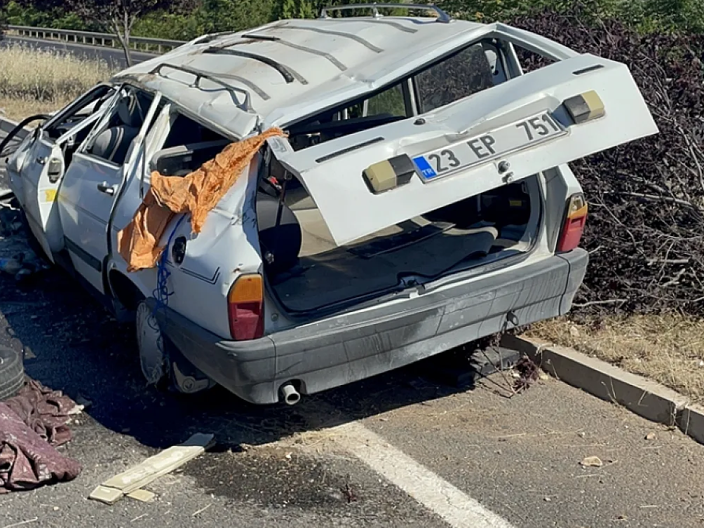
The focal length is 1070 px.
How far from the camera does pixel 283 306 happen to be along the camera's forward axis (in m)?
4.70

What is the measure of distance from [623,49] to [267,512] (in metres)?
3.91

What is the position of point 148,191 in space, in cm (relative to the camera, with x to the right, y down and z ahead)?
(-97, -35, 512)

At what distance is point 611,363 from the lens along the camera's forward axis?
574 centimetres

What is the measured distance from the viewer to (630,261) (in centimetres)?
644

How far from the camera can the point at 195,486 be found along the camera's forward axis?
15.0ft

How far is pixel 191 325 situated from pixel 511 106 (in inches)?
66.8

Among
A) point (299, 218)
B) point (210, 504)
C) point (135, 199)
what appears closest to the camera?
point (210, 504)

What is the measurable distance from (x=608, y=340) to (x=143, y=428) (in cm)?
262

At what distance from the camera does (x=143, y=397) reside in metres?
5.58

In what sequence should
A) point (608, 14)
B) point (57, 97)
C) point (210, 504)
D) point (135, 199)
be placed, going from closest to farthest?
point (210, 504)
point (135, 199)
point (608, 14)
point (57, 97)

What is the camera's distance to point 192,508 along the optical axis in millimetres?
4383

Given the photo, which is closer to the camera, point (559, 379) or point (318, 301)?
point (318, 301)

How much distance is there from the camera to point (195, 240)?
472 cm

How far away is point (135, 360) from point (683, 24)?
16.9 meters

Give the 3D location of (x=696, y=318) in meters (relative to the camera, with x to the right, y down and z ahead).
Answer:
(2.02, 0.32, 6.33)

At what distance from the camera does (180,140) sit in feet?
19.7

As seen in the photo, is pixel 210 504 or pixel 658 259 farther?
pixel 658 259

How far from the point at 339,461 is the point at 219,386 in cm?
111

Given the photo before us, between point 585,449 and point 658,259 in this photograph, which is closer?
point 585,449

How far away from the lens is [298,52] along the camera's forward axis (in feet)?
18.1

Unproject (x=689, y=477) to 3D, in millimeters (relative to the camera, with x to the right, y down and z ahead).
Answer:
(1471, 929, 4701)

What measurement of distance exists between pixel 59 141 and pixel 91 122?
0.75 ft
